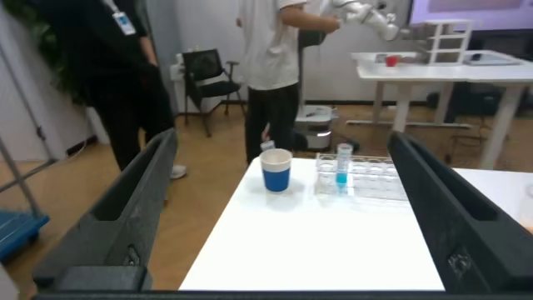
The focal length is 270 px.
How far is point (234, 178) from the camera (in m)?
2.05
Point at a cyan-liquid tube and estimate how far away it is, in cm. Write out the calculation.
Pixel: (345, 149)
Edges: (343, 184), (345, 143)
Apparent size = √((345 - 343)² + (184 - 143)²) = 41 px
Physical size ≈ 9.8 cm
Distance = focal length × physical size / apparent size = 270 × 9.8 / 41 = 64.5 cm
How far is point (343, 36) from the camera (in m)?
3.20
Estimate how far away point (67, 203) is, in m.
1.90
